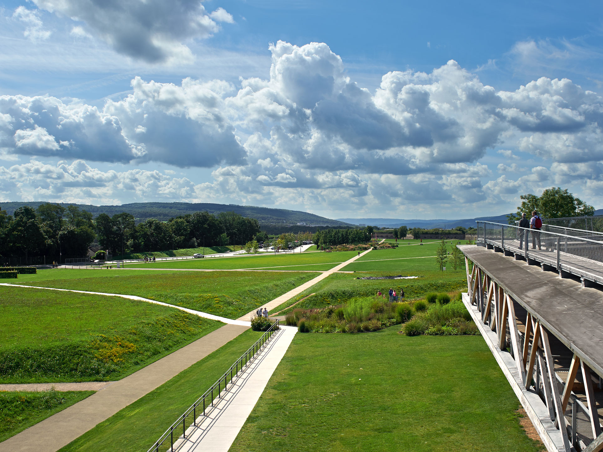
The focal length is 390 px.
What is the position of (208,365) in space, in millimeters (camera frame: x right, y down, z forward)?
(-5501, 8271, 23404)

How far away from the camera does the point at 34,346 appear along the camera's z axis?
22.8 m

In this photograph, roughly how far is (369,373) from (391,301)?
64.9 feet

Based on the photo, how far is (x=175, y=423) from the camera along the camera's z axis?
40.8 feet

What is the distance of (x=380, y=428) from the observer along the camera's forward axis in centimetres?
1444

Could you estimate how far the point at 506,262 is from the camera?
1452 centimetres

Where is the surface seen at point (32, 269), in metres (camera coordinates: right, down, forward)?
(-45.41, 7.40, 67.10)

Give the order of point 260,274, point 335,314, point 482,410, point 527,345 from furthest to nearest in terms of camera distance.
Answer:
point 260,274 > point 335,314 > point 482,410 > point 527,345

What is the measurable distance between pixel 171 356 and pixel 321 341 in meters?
10.2

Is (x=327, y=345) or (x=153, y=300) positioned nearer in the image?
(x=327, y=345)

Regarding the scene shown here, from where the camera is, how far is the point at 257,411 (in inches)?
622

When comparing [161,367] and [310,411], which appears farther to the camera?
[161,367]

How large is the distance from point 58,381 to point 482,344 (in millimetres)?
24495

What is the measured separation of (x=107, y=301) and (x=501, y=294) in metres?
34.6

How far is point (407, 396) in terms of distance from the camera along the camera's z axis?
17.1 m

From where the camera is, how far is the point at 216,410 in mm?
15868

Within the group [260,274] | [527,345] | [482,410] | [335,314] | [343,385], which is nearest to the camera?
[527,345]

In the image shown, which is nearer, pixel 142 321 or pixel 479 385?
pixel 479 385

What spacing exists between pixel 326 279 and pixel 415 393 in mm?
41290

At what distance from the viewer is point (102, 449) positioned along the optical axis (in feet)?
46.9

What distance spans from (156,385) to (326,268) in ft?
179

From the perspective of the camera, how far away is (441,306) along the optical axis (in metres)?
31.5

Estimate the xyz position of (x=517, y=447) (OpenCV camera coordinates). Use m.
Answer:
(6.87, 7.06, 12.37)
